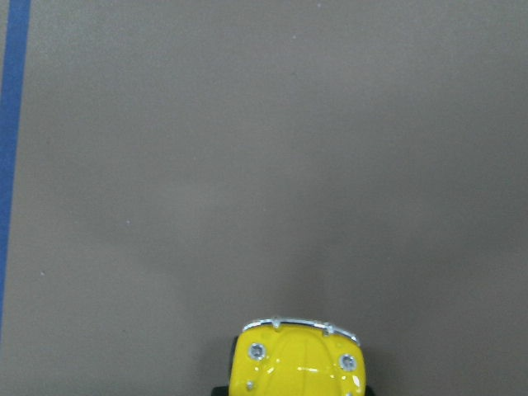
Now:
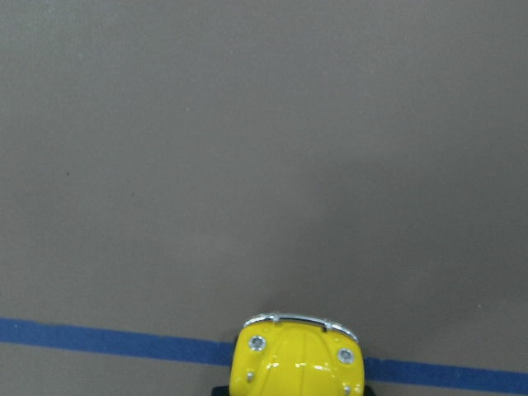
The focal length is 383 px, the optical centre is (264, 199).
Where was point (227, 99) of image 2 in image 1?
[262, 253]
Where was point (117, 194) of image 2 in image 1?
[169, 346]
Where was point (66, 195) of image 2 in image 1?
[124, 349]
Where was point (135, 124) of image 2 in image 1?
[181, 281]
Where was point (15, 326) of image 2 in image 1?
out of view
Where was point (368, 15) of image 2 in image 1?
[393, 161]
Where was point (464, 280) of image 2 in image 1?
out of view
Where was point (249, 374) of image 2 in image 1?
moved
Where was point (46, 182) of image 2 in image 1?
[106, 338]
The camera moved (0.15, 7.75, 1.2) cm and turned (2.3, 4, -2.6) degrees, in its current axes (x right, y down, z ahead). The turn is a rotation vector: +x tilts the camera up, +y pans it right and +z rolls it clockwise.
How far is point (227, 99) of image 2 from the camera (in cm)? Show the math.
In image 1: (262, 253)
Lens distortion: small
Without the rotation = (262, 253) rotated by (-2.3, -4, 2.6) degrees = (232, 268)
Shift in y = 268 - 99 = 169 px
Pixels from centre = 268 - 199 = 69 px
Depth = (focal length * move down - pixels from centre * move ahead) / shift = (383 * 7.75 - 69 * 1.2) / 169 = (2968.25 - 82.8) / 169 = 2885.45 / 169 = 17.1 cm
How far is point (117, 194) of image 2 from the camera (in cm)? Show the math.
In image 1: (169, 346)
Lens distortion: small
Without the rotation = (169, 346) rotated by (-2.3, -4, 2.6) degrees = (131, 362)
Shift in y = 362 - 194 = 168 px
Pixels from centre = 362 - 199 = 163 px
Depth = (focal length * move down - pixels from centre * move ahead) / shift = (383 * 7.75 - 163 * 1.2) / 168 = (2968.25 - 195.6) / 168 = 2772.65 / 168 = 16.5 cm
